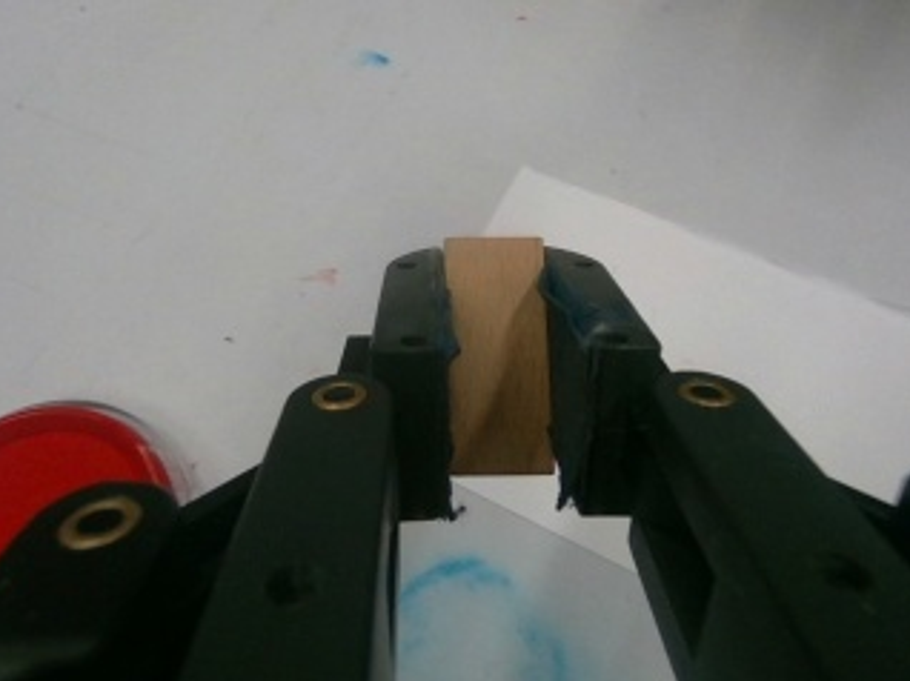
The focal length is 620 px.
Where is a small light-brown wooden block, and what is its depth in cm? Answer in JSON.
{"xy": [493, 264], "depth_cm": 9.5}
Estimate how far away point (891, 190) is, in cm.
20.5
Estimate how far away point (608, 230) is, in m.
0.204
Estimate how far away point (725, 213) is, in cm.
20.4
